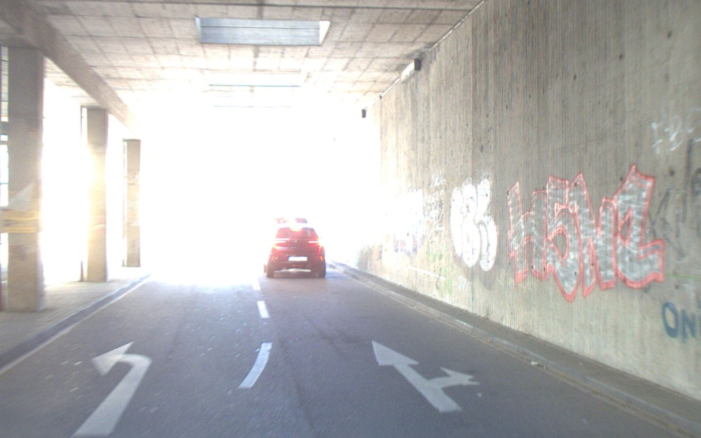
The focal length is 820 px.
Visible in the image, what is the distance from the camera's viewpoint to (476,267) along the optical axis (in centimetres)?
1367

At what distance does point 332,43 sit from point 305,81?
176 inches

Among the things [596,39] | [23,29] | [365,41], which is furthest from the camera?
[365,41]

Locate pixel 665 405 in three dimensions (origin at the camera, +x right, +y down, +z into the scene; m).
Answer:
(2.73, 1.54, 6.93)

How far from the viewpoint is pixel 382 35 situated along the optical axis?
49.9ft

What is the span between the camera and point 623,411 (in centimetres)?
715

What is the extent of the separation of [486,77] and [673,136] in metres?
6.01

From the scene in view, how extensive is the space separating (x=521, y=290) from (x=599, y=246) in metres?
2.54

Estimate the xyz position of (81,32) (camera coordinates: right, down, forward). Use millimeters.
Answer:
(-4784, -3170, 14816)

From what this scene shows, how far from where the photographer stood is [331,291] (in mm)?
20435

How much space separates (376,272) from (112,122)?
825 cm

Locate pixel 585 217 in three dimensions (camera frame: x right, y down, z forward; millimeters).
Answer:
(2721, -19, 9332)

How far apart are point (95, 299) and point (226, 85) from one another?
6853 millimetres

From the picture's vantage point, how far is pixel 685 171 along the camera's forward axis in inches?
284

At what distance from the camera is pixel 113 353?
10.4m

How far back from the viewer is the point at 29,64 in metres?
13.5

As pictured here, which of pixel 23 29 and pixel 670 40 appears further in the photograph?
pixel 23 29

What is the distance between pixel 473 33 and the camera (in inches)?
545

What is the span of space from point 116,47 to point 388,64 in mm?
5741

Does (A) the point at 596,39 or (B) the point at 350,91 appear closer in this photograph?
(A) the point at 596,39

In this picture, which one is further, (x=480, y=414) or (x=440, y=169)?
(x=440, y=169)

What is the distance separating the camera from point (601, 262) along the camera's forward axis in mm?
8887

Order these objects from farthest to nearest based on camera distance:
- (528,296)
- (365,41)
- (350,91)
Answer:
(350,91) > (365,41) > (528,296)
